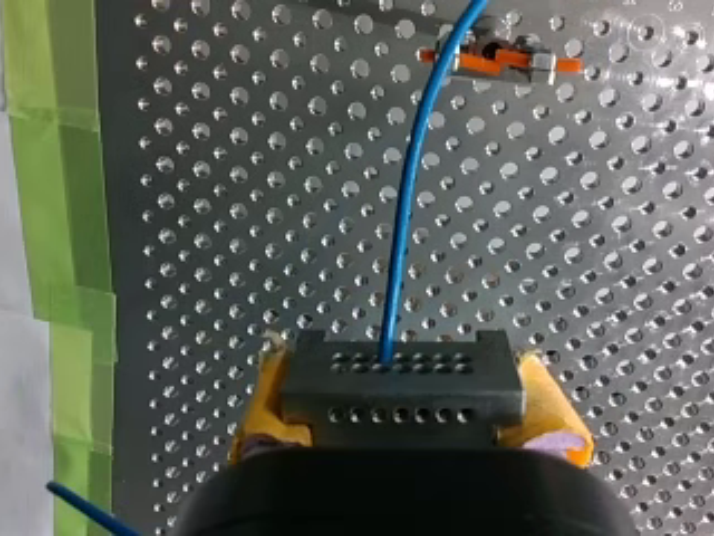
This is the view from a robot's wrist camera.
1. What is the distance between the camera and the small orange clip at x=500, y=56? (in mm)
approx. 172 mm
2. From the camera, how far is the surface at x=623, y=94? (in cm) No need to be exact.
approx. 32 cm
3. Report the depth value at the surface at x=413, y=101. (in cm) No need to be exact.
approx. 33 cm
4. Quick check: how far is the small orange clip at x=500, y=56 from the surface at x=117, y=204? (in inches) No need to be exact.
approx. 10 in
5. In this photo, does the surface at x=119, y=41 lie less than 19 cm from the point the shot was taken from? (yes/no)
no
